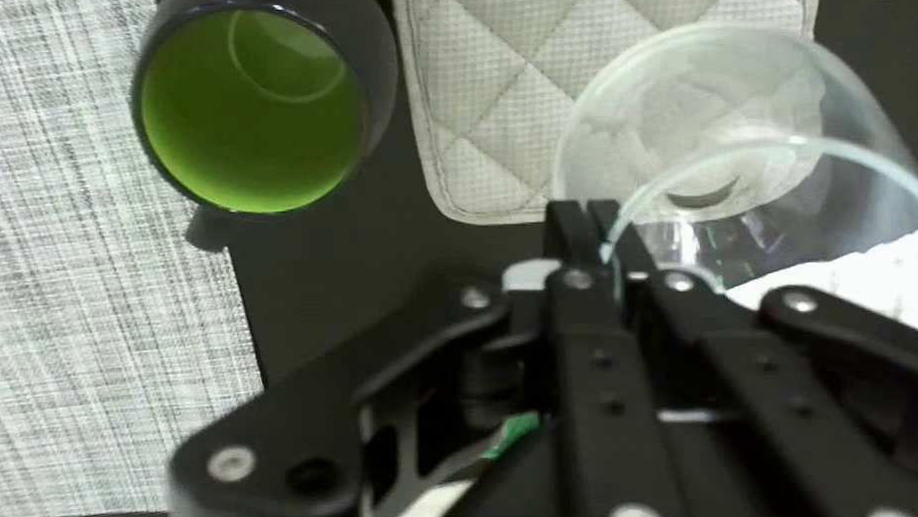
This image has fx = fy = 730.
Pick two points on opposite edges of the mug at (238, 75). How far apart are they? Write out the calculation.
Actual size ≈ 9.8 cm
Edges: (137, 60), (395, 99)
Size in pixels = √((395 - 137)² + (99 - 60)²) = 261 px
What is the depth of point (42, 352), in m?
0.445
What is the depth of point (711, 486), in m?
0.085
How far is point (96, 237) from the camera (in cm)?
41.2
